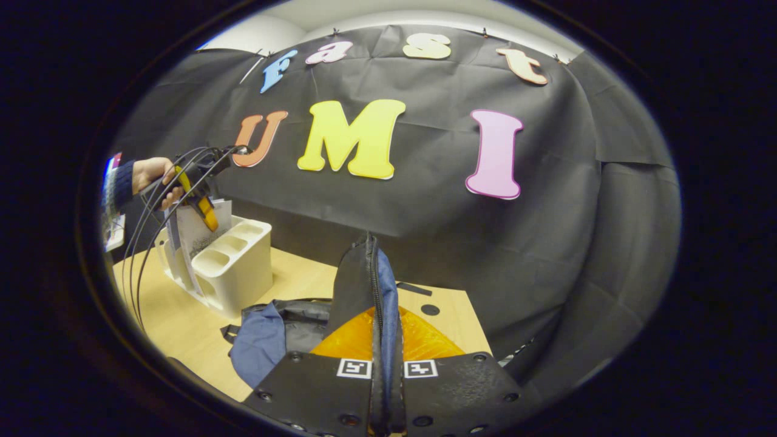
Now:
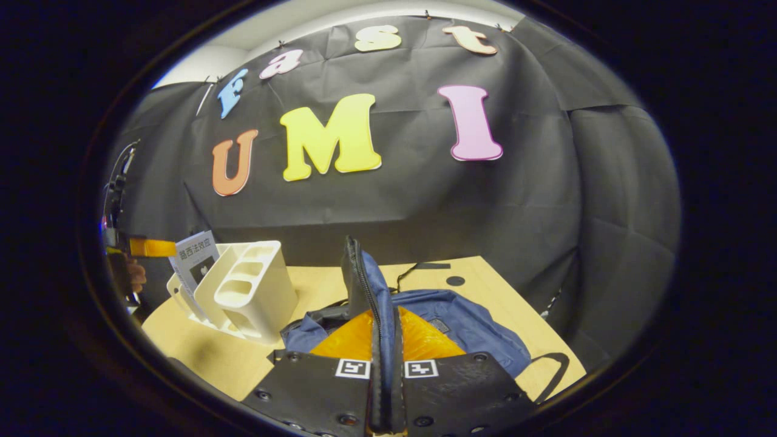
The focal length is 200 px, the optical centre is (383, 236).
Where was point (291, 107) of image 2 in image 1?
[324, 98]
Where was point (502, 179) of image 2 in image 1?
[512, 221]
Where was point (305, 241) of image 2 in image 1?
[297, 232]
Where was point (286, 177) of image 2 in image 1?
[300, 165]
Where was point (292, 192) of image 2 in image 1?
[301, 181]
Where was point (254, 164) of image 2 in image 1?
[274, 144]
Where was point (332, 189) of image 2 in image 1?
[339, 189]
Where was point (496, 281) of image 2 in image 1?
[467, 321]
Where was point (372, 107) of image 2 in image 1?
[400, 116]
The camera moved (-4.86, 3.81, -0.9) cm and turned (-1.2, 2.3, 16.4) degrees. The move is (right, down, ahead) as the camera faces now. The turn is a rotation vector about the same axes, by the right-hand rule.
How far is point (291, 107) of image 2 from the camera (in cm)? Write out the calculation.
Same point in image 1: (324, 98)
Lens distortion: too large to triangulate
Estimated depth ≈ 53.8 cm
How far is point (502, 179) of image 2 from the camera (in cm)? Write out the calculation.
Same point in image 1: (512, 221)
Lens distortion: too large to triangulate
Estimated depth ≈ 51.4 cm
